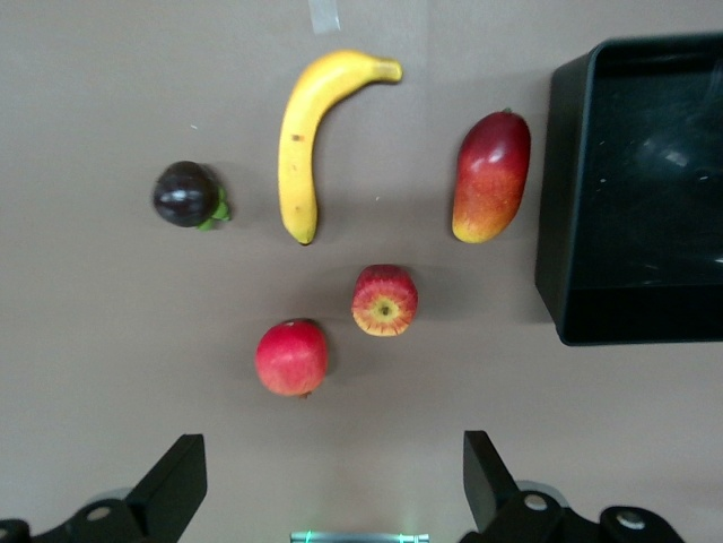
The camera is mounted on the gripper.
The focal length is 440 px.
Question: From the camera, how far is the point at (455, 160) (inches)? Format: JSON
Answer: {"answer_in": 16.9}

Question: what is distance of the point at (684, 483) to the camera
Give it in inches. Format: JSON
Answer: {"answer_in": 21.9}

Question: Quick check: how far is the point at (346, 421) from the point at (682, 128) (inches)? Format: JSON
Answer: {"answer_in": 18.7}

